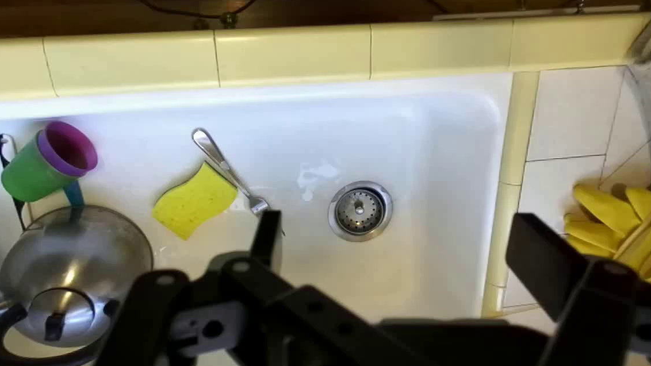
how far between the steel kettle at (77, 272) and the sponge at (195, 200)
Report lengths in cm.
18.1
Looking at this photo, what's the depth of the sponge at (195, 200) (cm)?
63.3
How far into the scene is the spot at pixel (141, 349), counting from the camera (cm)?
8.4
Could you estimate how far the steel kettle at (77, 272) is from the camera (cm)?
54.5
Estimate how far the spot at pixel (621, 168) lies from the spot at pixel (406, 39) in the physical scene. Report lengths in cm.
40.0
What's the length of the vector from the spot at pixel (52, 351) to the spot at pixel (476, 34) (cm)?
69.3
Which has the larger distance to the camera, the spot at pixel (406, 39) or the spot at pixel (621, 168)?
spot at pixel (621, 168)
